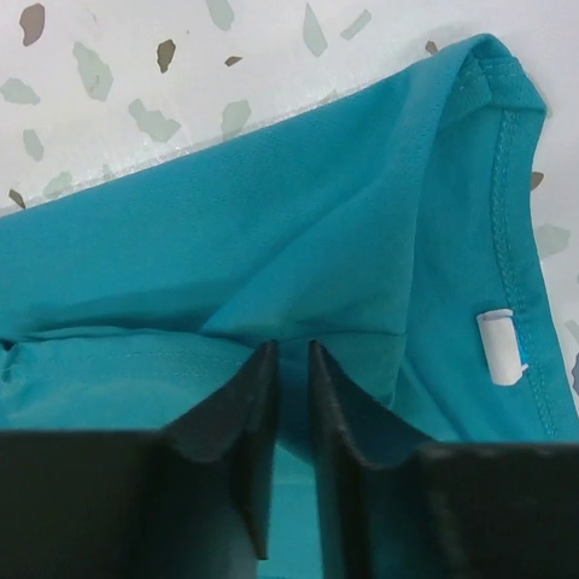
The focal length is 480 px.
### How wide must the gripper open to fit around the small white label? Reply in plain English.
Just about 1.2 cm.

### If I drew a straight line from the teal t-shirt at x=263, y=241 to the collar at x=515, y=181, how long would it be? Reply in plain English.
Approximately 8.8 cm.

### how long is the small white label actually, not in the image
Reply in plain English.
I make the small white label about 2.7 cm.

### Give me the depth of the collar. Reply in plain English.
Looks like 15.7 cm.

